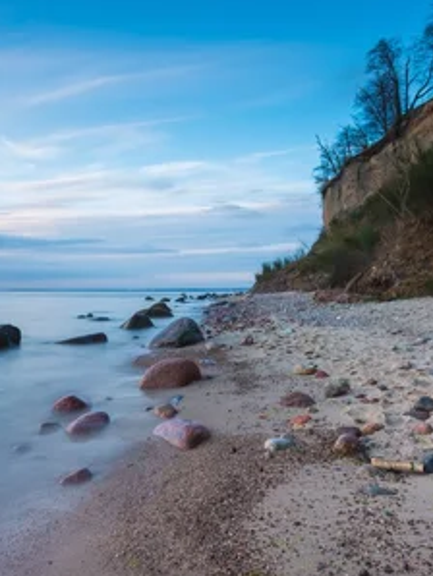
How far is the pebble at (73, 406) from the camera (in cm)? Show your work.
Opposite edges: (52, 409), (89, 405)
Physical size ≈ 37.3 cm
Size in the image = √((89 - 52)² + (409 - 405)²) = 37 px
Focal length ≈ 560 px
Depth = focal length × physical size / size in the image = 560 × 37.3 / 37 = 564.5 cm
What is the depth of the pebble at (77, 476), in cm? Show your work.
Opposite edges: (61, 484), (92, 471)
Physical size ≈ 21.3 cm
Size in the image = √((92 - 61)² + (484 - 471)²) = 34 px
Depth = focal length × physical size / size in the image = 560 × 21.3 / 34 = 350.8 cm
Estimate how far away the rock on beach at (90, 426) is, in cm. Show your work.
Opposite edges: (65, 431), (109, 417)
Physical size ≈ 39.4 cm
Size in the image = √((109 - 65)² + (431 - 417)²) = 46 px
Depth = focal length × physical size / size in the image = 560 × 39.4 / 46 = 479.7 cm
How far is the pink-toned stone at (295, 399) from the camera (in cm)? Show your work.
Opposite edges: (280, 400), (314, 400)
Physical size ≈ 26.5 cm
Size in the image = 314 - 280 = 34 px
Depth = focal length × physical size / size in the image = 560 × 26.5 / 34 = 436.5 cm
